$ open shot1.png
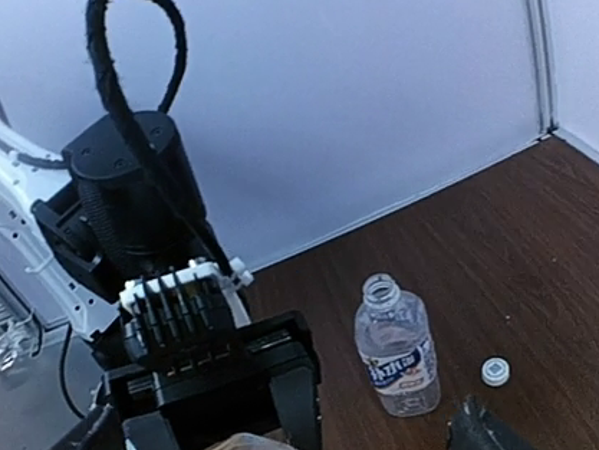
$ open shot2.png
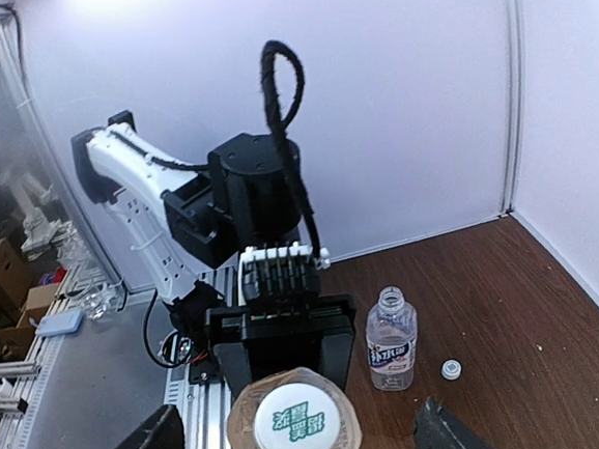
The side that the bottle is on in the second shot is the right.
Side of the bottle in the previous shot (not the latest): right.
